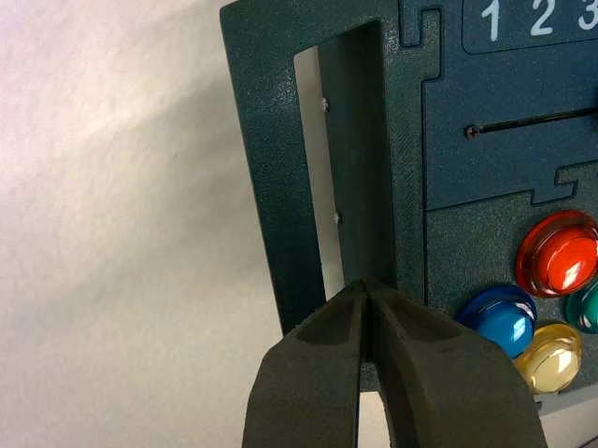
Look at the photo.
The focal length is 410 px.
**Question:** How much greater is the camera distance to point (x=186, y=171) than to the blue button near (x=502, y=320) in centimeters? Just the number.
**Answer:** 5.8

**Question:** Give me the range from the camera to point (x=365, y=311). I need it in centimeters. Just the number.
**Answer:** 11.7

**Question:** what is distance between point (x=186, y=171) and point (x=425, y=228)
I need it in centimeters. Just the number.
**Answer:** 11.3

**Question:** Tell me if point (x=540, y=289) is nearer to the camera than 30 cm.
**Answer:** yes

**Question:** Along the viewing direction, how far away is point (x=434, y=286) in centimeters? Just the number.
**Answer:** 12.6

